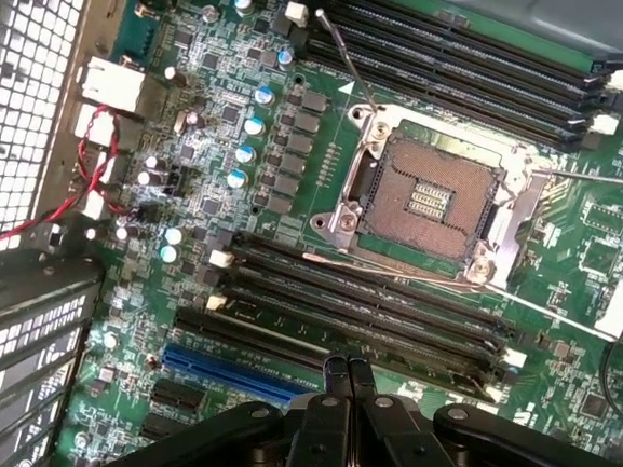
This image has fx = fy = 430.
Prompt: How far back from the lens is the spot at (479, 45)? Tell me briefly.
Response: About 7.8 inches from the camera.

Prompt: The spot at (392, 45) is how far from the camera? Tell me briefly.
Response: The camera is 7.9 inches from the spot at (392, 45).

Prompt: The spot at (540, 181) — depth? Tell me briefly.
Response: 7.6 inches from the camera.

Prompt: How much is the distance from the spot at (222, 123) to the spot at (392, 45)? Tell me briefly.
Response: It comes to 3.5 inches.

